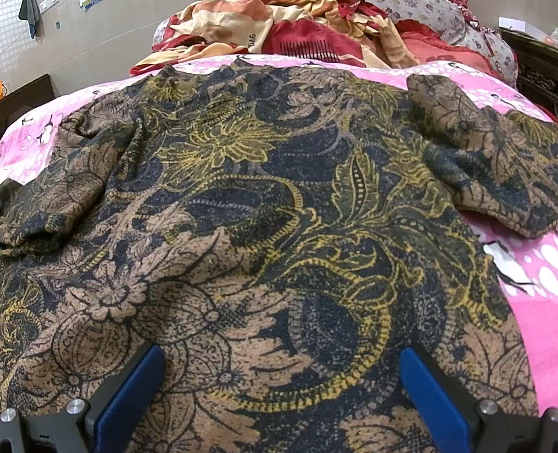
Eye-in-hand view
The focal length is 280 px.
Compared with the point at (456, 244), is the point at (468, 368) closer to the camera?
yes

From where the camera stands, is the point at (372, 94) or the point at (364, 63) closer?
point at (372, 94)

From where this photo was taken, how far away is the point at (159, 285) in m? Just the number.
0.121

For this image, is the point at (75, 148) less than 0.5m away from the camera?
yes

